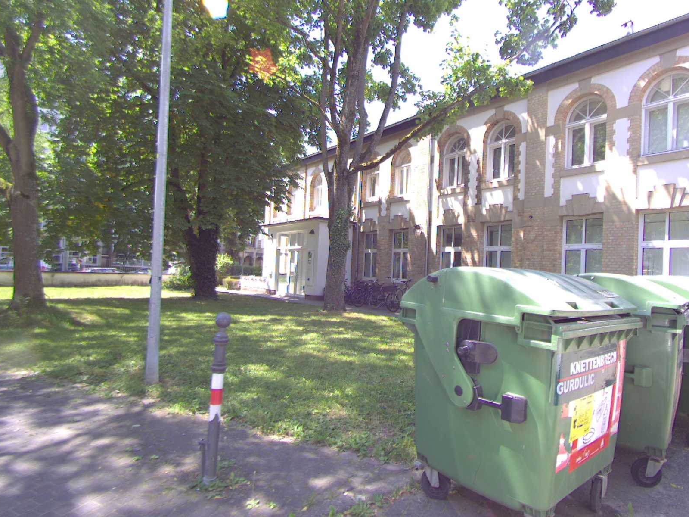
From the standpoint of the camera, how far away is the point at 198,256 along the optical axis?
16694 millimetres

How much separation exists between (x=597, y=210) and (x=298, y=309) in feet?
29.3

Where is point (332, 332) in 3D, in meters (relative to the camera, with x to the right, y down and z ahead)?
(-0.21, 1.35, 8.01)

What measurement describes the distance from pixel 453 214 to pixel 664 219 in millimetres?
6818

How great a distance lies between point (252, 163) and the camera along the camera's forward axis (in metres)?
14.3

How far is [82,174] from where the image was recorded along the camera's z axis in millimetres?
13538

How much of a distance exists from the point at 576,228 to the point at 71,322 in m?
13.5

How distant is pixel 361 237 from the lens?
20872 millimetres

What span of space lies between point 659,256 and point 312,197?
18.0 meters

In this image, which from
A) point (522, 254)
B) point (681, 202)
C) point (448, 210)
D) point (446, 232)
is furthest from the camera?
point (446, 232)

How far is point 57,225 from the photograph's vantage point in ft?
43.4

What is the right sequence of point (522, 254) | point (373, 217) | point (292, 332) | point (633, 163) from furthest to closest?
point (373, 217), point (522, 254), point (633, 163), point (292, 332)

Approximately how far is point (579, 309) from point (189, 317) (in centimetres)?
892

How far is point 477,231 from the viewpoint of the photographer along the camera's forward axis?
15.0m

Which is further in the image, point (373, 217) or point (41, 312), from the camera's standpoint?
point (373, 217)

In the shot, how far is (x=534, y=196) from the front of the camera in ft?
43.1

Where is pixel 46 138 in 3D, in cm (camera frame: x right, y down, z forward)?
(-993, -386, 1485)

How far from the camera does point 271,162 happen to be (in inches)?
602

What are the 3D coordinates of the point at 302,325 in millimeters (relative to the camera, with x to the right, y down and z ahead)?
(-889, 1367, 9046)

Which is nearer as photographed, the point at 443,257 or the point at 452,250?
the point at 452,250

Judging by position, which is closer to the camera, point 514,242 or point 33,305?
point 33,305

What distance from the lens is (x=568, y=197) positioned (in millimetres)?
12298

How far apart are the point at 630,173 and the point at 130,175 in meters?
16.7
